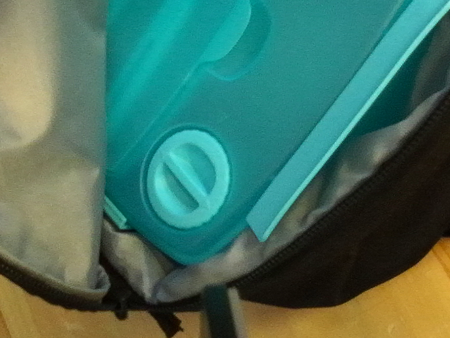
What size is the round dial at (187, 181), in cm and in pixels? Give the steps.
True size ≈ 4.2 cm
Endpoints: (187, 130), (187, 229)
Size in the image = 229 - 130 = 99 px
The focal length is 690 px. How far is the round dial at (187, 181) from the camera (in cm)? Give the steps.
Depth = focal length * true size / size in the image = 690 * 4.2 / 99 = 29.3 cm
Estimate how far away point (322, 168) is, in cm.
26.1
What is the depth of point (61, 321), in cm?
46.9
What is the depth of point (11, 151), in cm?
24.7
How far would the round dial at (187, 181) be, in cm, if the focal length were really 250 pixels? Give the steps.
Depth = focal length * true size / size in the image = 250 * 4.2 / 99 = 10.6 cm
